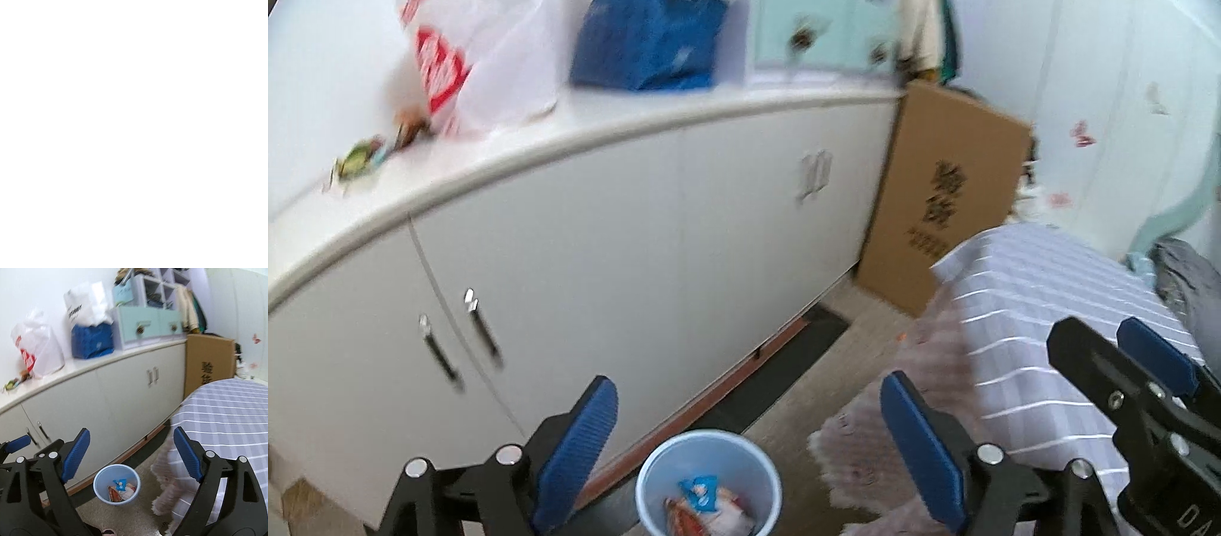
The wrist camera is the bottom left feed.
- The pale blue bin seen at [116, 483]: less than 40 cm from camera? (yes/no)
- no
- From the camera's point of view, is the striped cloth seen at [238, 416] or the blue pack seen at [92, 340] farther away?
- the blue pack
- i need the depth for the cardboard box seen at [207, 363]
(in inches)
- 37.2 in
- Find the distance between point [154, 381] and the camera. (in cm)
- 88.8 cm
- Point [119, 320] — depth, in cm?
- 65.1 cm
